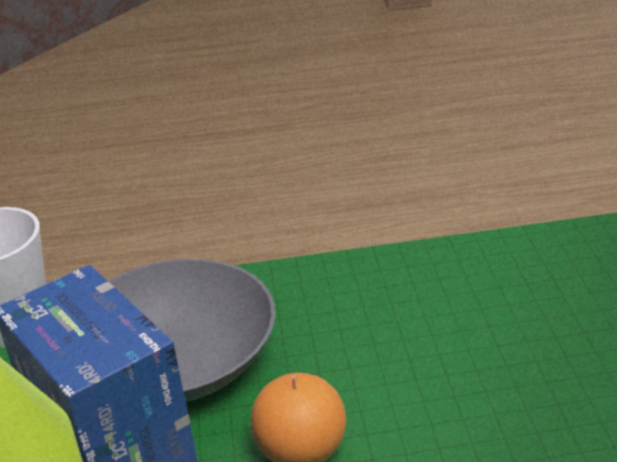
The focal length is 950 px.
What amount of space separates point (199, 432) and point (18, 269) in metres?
0.194

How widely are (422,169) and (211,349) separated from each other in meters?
1.948

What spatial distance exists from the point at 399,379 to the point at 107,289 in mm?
260

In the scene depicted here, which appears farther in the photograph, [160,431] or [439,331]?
[439,331]

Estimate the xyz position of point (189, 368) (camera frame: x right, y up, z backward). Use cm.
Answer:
(-9.2, -10.7, -74.3)

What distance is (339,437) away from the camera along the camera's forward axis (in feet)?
2.091

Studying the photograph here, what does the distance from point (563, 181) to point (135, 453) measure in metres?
2.177

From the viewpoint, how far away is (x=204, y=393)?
0.685 m

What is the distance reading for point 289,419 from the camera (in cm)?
62.2

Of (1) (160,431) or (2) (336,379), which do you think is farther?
(2) (336,379)

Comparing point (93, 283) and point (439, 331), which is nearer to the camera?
point (93, 283)

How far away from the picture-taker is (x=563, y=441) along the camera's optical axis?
657 millimetres

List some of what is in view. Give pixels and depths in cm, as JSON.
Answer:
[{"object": "cup", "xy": [3, 272], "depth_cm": 73.8}]

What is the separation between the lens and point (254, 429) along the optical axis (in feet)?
2.097

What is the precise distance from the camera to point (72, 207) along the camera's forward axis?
2618 millimetres

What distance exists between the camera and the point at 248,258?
7.740 ft

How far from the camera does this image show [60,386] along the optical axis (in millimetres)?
490

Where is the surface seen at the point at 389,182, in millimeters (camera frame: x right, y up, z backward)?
(223, 133, -2606)
